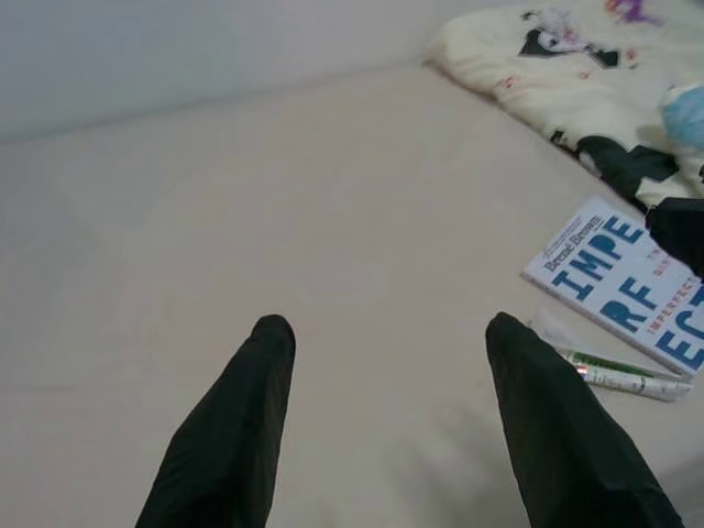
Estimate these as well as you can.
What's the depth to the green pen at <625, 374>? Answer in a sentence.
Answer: I'd say 40.8 centimetres.
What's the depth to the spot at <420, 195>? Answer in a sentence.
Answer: I'd say 62.9 centimetres.
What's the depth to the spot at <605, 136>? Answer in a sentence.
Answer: I'd say 62.2 centimetres.
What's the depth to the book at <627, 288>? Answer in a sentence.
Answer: I'd say 46.9 centimetres.
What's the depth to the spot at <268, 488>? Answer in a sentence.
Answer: I'd say 7.5 centimetres.
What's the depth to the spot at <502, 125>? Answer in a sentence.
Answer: I'd say 74.6 centimetres.
